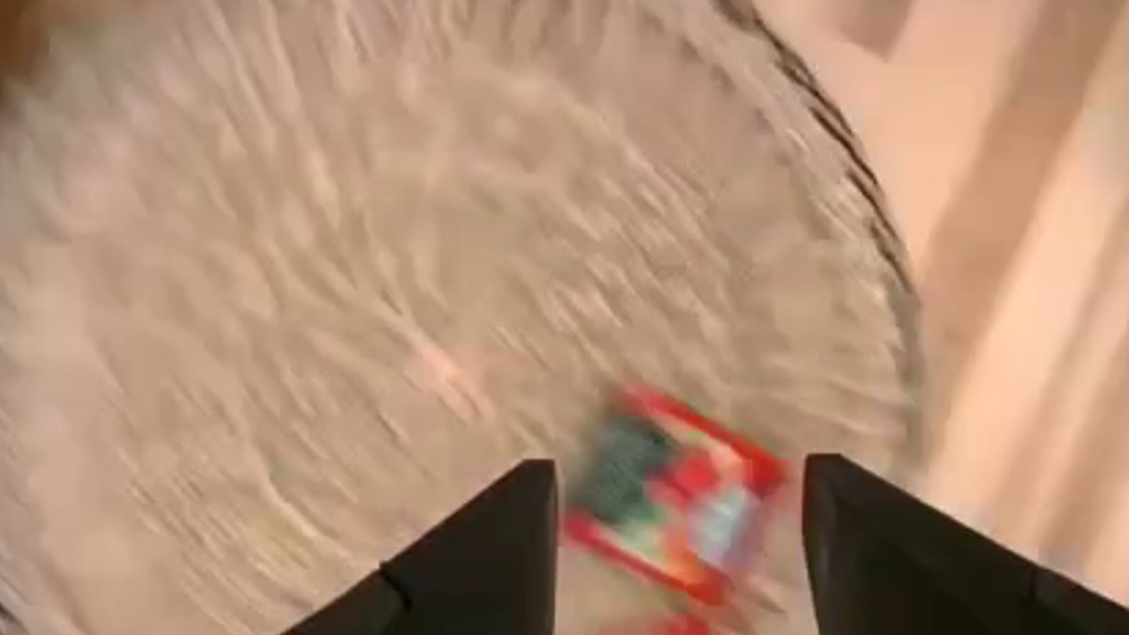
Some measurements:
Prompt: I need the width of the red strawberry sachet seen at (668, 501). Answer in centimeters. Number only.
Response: 7.3

